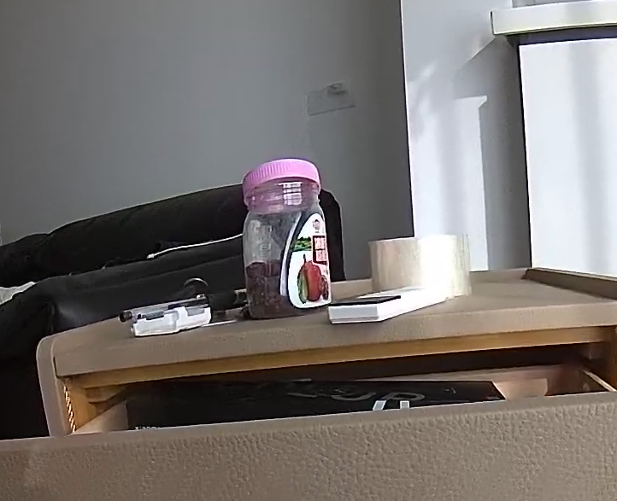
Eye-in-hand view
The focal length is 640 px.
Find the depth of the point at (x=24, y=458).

22.0 cm.

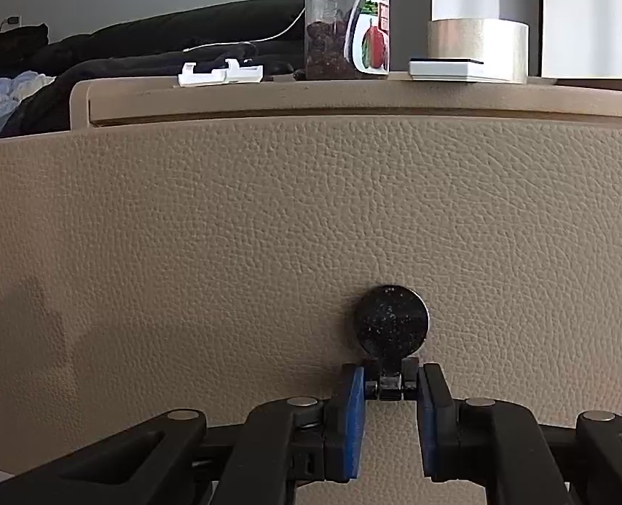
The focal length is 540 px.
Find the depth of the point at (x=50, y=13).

262.5 cm.

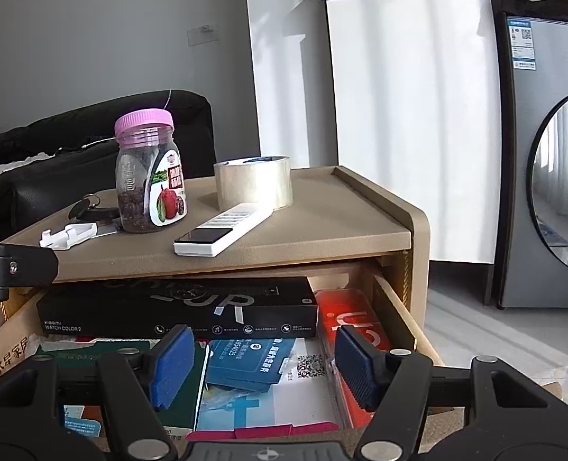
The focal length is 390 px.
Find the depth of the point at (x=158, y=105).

146.8 cm.

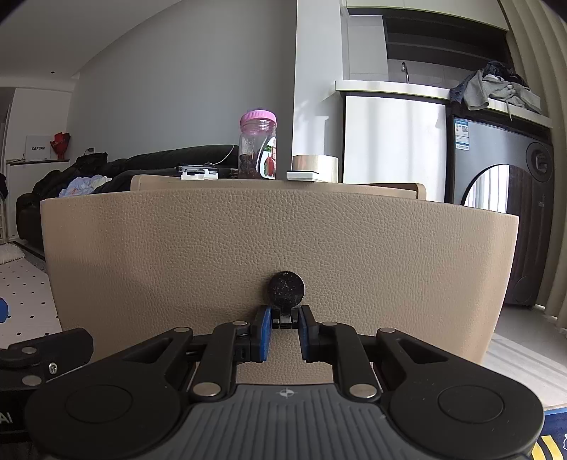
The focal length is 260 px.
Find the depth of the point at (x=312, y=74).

111.4 cm.

